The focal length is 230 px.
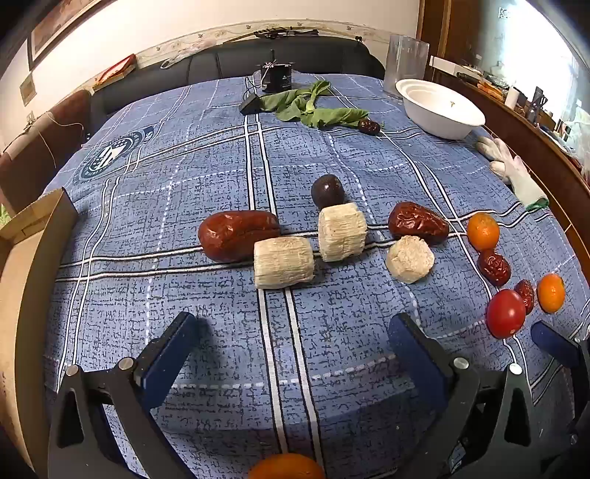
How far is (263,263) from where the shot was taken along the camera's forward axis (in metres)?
0.109

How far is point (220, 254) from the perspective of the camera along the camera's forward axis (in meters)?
0.120

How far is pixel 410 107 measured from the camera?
9.65 inches

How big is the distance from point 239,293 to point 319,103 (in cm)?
31.6

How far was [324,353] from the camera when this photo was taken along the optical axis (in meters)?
0.102

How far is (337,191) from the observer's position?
0.148 metres

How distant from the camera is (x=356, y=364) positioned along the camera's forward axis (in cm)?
9.8

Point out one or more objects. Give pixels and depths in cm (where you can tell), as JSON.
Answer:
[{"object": "orange", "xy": [286, 466]}, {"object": "cardboard box", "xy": [26, 258]}, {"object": "long date", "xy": [237, 234], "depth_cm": 12.0}, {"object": "dark round fruit", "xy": [328, 191], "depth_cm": 14.7}]

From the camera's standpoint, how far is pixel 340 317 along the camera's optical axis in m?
0.112

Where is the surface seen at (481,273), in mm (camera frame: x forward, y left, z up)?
(125, -140, -19)

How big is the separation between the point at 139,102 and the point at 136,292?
0.561 metres

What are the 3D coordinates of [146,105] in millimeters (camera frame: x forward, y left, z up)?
(367, 344, 332)

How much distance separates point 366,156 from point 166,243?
190mm

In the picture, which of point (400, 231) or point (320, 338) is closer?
point (320, 338)

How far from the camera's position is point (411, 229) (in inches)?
4.98

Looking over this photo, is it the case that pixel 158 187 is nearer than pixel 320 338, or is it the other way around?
pixel 320 338

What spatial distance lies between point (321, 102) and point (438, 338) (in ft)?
1.146

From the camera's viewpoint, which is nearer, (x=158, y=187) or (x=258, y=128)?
(x=158, y=187)
